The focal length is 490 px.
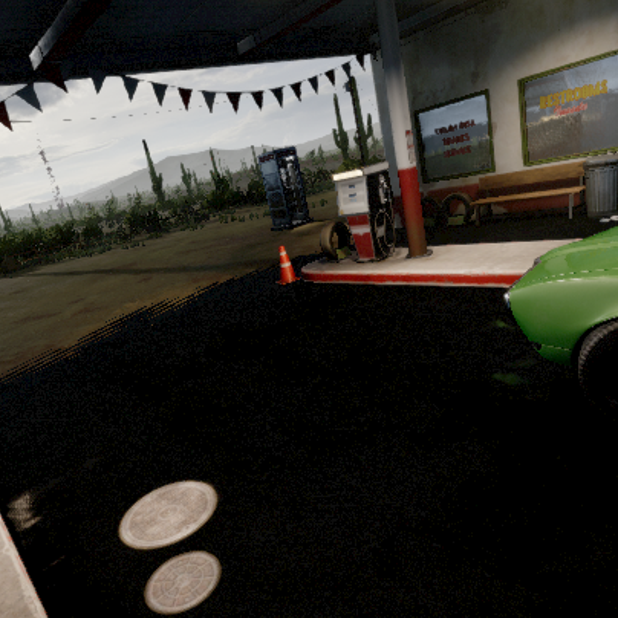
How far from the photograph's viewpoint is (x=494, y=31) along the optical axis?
32.5ft

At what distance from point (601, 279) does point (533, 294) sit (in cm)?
42

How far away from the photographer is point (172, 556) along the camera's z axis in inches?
108

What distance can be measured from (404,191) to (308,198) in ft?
86.5

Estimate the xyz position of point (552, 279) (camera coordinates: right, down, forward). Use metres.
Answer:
(1.56, -0.18, 3.35)

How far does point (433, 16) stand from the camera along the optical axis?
34.1ft

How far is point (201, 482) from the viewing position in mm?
3421

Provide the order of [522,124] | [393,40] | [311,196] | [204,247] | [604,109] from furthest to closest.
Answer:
[311,196]
[204,247]
[522,124]
[604,109]
[393,40]

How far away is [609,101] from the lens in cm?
903

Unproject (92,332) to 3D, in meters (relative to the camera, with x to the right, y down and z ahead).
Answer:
(-4.10, 0.46, 8.88)

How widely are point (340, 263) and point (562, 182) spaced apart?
4543 millimetres

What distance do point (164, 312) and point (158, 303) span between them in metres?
1.09

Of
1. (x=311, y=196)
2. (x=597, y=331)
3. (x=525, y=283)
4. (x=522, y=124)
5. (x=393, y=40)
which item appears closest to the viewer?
(x=597, y=331)

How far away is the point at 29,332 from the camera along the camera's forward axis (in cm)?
995

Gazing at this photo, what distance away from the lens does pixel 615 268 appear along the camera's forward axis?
3.13 metres

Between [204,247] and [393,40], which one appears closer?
[393,40]

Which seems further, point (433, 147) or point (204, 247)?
point (204, 247)

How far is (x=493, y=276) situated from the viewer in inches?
253

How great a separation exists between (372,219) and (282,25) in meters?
3.49

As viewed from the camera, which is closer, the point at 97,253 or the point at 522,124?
the point at 522,124

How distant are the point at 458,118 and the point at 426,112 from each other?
0.80 metres

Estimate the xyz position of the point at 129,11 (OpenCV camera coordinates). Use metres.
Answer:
(-2.34, -3.79, 6.39)

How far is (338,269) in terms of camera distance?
850 cm
